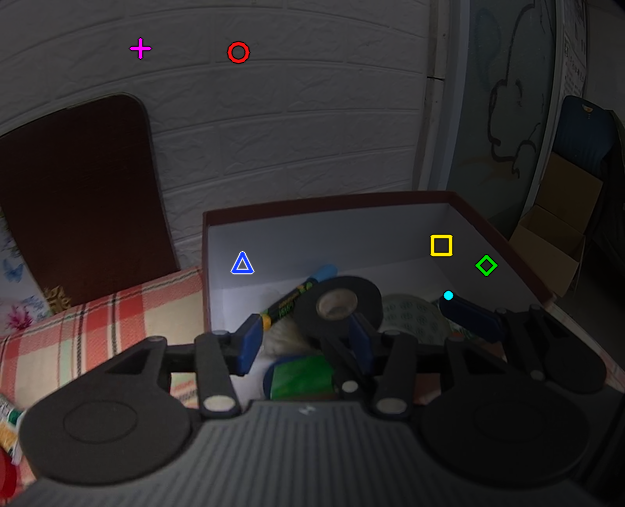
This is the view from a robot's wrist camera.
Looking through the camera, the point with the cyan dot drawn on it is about 183 millimetres away.
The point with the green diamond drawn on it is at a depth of 275 millimetres.
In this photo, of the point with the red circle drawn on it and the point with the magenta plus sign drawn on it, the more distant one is the point with the red circle drawn on it.
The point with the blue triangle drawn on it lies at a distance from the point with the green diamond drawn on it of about 266 millimetres.
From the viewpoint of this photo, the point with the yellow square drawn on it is 349 millimetres away.
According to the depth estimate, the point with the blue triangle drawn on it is 302 millimetres from the camera.
